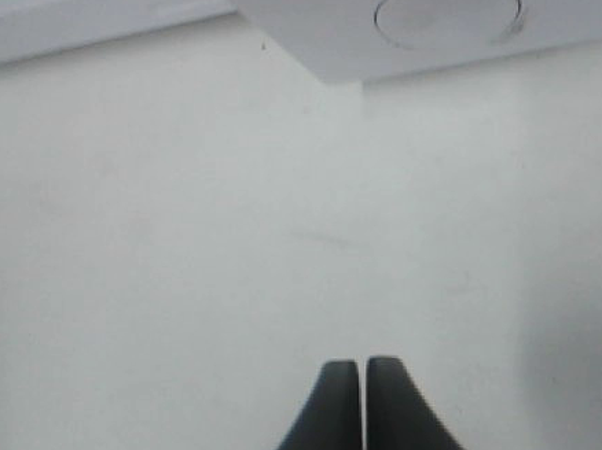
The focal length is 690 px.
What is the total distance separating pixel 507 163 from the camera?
0.659 feet

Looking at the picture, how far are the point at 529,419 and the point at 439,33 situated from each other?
0.11 metres

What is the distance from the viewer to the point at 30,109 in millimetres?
282

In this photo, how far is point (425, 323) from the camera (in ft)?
0.66

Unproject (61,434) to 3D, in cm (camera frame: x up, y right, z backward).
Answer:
(-7.3, -8.3, -24.8)

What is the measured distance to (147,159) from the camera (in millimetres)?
254

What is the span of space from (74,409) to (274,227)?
96 mm

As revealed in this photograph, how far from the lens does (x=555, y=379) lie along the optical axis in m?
0.18

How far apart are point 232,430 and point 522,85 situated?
0.457 feet

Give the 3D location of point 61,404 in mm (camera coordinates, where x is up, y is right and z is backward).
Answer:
(-63, -84, -250)

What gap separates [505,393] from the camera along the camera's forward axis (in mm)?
188

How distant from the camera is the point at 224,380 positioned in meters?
0.22

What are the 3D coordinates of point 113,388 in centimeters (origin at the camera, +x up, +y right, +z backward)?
(-5.6, -6.4, -24.1)

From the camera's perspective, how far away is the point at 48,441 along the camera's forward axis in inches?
9.82

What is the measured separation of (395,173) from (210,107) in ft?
0.24

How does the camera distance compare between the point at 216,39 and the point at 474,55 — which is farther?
the point at 216,39

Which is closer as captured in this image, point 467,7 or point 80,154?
point 467,7

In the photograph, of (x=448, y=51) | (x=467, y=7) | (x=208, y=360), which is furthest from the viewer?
(x=208, y=360)

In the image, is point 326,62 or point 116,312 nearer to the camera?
point 326,62

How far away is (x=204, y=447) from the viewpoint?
0.22 m

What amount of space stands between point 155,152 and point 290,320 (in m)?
0.08

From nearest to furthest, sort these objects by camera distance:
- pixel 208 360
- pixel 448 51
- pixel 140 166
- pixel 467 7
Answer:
1. pixel 467 7
2. pixel 448 51
3. pixel 208 360
4. pixel 140 166

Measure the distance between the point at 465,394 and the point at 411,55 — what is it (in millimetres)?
96
